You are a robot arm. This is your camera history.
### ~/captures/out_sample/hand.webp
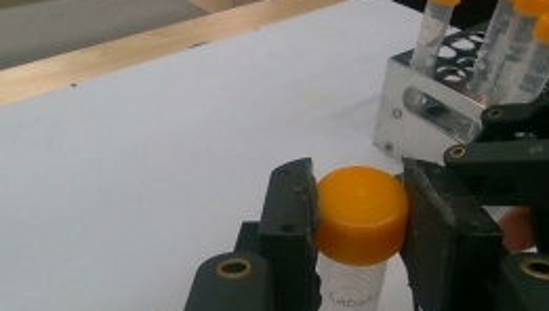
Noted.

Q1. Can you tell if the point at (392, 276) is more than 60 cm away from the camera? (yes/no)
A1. no

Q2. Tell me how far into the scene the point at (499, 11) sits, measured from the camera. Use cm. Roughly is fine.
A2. 29 cm

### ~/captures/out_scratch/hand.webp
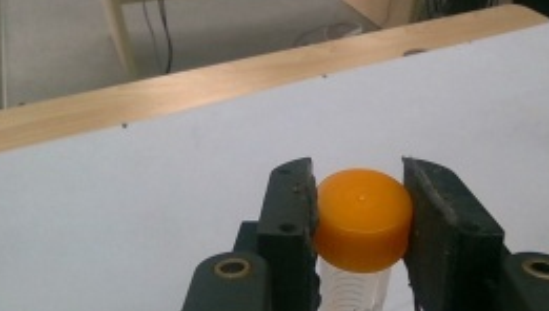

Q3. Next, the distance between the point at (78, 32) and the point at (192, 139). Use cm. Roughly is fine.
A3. 198 cm

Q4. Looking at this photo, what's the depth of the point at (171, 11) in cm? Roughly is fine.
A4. 230 cm

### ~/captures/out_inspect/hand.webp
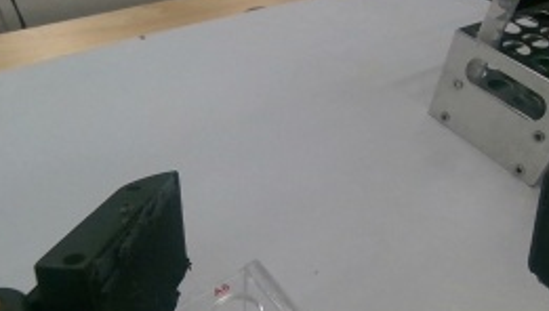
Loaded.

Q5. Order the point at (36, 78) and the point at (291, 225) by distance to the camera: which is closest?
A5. the point at (291, 225)

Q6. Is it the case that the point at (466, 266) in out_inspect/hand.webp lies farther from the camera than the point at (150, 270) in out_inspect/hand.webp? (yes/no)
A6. yes

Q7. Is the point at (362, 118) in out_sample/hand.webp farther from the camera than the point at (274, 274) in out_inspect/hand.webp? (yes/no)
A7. yes

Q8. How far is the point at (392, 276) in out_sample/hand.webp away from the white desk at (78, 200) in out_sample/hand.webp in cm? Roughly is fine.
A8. 20 cm

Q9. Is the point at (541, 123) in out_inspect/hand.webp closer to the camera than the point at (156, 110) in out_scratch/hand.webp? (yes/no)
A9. yes

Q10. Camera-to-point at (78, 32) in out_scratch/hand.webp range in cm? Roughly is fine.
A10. 214 cm

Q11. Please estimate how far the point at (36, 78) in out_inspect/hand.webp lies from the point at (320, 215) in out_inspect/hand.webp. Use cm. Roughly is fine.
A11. 25 cm

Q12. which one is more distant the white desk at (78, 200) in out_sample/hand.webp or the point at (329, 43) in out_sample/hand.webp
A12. the point at (329, 43) in out_sample/hand.webp

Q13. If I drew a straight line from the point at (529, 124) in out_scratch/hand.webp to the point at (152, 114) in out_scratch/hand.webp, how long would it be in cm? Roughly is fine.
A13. 36 cm

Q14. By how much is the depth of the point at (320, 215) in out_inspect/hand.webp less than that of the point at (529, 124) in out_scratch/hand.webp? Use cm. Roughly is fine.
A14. 13 cm

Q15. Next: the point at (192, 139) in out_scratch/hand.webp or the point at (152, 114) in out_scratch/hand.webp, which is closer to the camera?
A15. the point at (192, 139) in out_scratch/hand.webp

